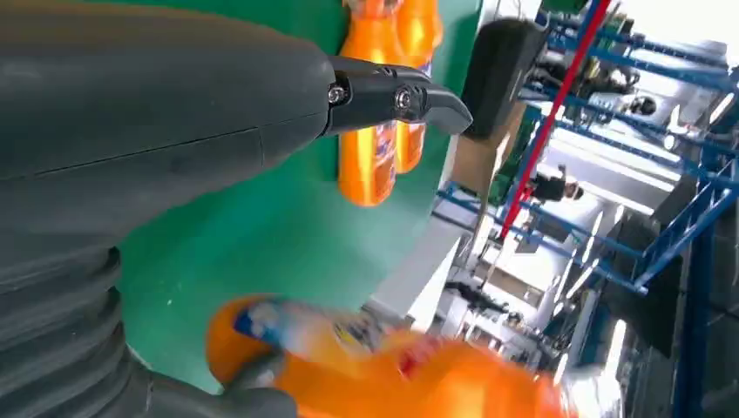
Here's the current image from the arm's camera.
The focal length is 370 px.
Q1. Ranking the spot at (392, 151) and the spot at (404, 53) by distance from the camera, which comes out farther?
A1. the spot at (392, 151)

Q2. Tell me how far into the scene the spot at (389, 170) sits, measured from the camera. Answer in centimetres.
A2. 53.1 centimeters

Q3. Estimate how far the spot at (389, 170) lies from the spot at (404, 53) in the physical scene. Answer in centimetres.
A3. 16.1 centimeters

